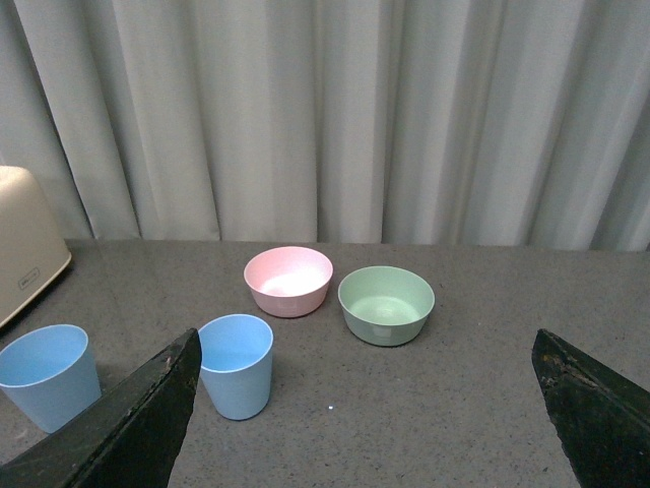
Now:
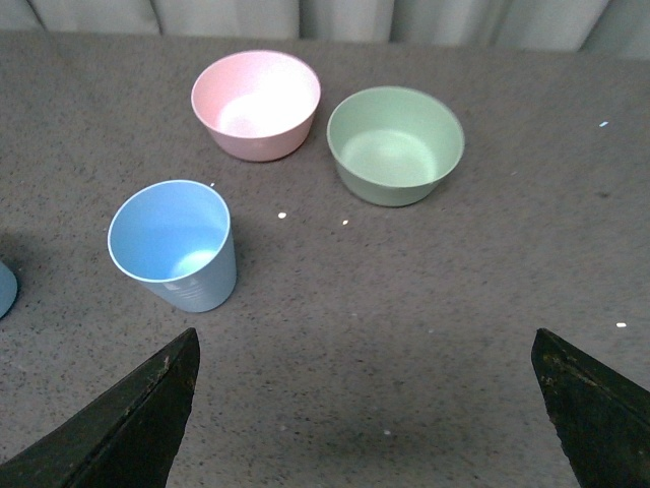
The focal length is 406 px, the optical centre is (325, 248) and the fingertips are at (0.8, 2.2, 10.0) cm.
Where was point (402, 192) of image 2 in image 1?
[394, 332]
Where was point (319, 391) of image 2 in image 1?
[334, 482]
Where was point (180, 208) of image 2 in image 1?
[235, 337]
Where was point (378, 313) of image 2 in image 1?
[380, 422]
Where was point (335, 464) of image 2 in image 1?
out of view
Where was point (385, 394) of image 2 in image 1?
[389, 485]
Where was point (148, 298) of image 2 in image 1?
[200, 410]
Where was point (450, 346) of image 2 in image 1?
[440, 446]
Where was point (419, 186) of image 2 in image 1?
[405, 325]
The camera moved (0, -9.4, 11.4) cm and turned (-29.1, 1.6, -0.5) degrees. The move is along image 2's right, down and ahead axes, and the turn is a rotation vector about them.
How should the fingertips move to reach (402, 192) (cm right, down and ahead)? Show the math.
Same point in image 1: (394, 332)
Lens distortion: small
Corrected for the turn = (394, 332) rotated by (29.1, -1.6, 0.5) degrees = (384, 121)
Disparity in y = 121 − 192 = -71 px
Pixels from centre = 121 − 248 = -127 px
Depth = (focal length × move down − pixels from centre × move ahead) ÷ disparity = (406 × (-9.4) − (-127) × 11.4) ÷ (-71) = (-3816.4 − (-1447.8)) ÷ (-71) = -2368.6 ÷ (-71) = 33.4 cm
Right of the camera = (x − centre x) × depth ÷ focal length = (402 − 325) × 33.4 ÷ 406 = 6.3 cm
Down from the camera = (y − centre y) × depth ÷ focal length = (192 − 248) × 33.4 ÷ 406 = -4.6 cm
From the fingertips = (right, down, depth) − fingertips = (6.3, -4.6, 33.4) − (0.8, 2.2, 10.0) = (5.5, -6.8, 23.4) cm
Between the fingers? no
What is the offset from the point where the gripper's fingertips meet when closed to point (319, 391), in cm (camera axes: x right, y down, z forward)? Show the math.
Same point in image 1: (334, 482)
Lens distortion: small
Corrected for the turn = (334, 482) rotated by (29.1, -1.6, 0.5) degrees = (321, 254)
Disparity in y = 254 − 391 = -137 px
Pixels from centre = 254 − 248 = 6 px
Depth = (focal length × move down − pixels from centre × move ahead) ÷ disparity = (406 × (-9.4) − 6 × 11.4) ÷ (-137) = (-3816.4 − 68.4) ÷ (-137) = -3884.8 ÷ (-137) = 28.4 cm
Right of the camera = (x − centre x) × depth ÷ focal length = (319 − 325) × 28.4 ÷ 406 = -0.4 cm
Down from the camera = (y − centre y) × depth ÷ focal length = (391 − 248) × 28.4 ÷ 406 = 10.0 cm
From the fingertips = (right, down, depth) − fingertips = (-0.4, 10.0, 28.4) − (0.8, 2.2, 10.0) = (-1.2, 7.8, 18.4) cm
Between the fingers? no
